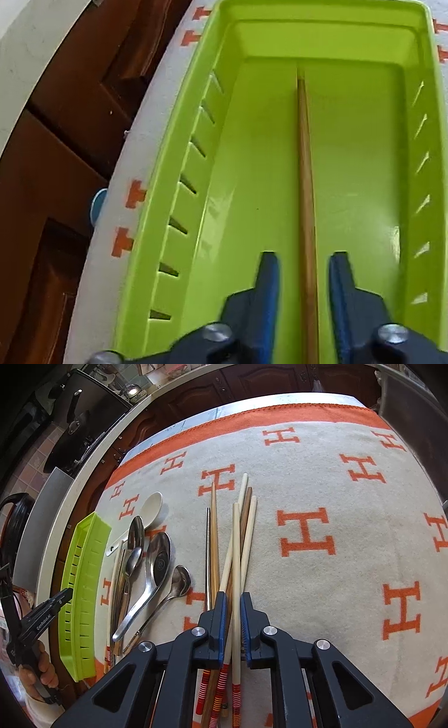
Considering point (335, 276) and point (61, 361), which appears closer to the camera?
point (335, 276)

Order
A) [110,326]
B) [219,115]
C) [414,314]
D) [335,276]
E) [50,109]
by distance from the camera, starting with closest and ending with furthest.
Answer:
[335,276] → [414,314] → [110,326] → [219,115] → [50,109]

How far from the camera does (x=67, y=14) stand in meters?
0.192

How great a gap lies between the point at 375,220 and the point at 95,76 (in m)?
0.224

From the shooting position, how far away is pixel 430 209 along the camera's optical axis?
126 millimetres

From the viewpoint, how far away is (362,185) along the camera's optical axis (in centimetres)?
17.0

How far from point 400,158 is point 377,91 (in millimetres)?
45

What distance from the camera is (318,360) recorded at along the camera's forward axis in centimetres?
14.3

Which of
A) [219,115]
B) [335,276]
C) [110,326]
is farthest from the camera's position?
[219,115]

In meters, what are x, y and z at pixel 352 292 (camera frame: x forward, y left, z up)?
(0.093, -0.035, -0.031)

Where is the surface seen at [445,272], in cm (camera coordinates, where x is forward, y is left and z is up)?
(10.2, -7.3, -3.2)

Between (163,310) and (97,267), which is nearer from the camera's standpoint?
(163,310)

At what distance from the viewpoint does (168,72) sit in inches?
9.49

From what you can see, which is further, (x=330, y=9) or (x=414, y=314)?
(x=330, y=9)

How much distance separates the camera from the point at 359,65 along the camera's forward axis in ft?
0.653

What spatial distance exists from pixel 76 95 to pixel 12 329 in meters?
0.167

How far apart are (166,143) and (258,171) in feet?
0.181

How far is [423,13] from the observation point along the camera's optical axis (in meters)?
0.154

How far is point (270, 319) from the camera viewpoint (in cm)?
9.0

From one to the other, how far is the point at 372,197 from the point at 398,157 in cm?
2.7

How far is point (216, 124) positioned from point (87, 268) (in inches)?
4.38

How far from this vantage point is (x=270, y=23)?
0.197m

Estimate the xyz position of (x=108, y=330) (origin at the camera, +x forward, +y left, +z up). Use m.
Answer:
(0.177, 0.065, -0.078)
